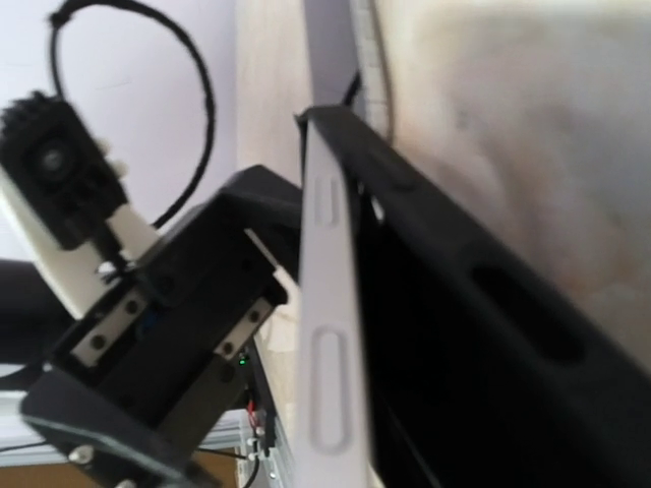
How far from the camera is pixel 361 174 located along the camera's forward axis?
0.303ft

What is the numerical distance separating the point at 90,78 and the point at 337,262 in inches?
26.47

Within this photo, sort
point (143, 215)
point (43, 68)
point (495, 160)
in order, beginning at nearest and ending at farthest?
point (495, 160) < point (43, 68) < point (143, 215)

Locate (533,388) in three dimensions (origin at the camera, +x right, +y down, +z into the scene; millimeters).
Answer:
(23, 16, 53)

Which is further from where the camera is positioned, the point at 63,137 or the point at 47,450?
the point at 47,450

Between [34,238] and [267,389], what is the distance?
38.0cm

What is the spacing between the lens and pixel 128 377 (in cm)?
19.3

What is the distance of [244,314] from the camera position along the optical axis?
22.9cm

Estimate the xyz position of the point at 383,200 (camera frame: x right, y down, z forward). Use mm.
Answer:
(10, -7, 83)

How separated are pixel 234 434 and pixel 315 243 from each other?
2.842 ft

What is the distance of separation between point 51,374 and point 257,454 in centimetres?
50.4

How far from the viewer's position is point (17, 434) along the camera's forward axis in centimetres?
74.9

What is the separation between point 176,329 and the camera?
0.675 feet

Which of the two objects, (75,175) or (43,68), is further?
(43,68)

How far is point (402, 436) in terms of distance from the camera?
3.44 inches

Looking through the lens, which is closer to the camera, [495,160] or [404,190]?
[404,190]

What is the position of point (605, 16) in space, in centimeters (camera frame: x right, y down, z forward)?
(5.3, -4.2, 8.5)

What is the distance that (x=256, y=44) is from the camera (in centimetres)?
46.6

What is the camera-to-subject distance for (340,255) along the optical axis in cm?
7.3

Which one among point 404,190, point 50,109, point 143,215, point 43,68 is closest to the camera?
point 404,190

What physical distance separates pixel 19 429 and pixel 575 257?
35.20 inches

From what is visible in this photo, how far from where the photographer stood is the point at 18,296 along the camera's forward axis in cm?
22.7

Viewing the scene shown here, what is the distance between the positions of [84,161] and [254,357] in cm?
43.0
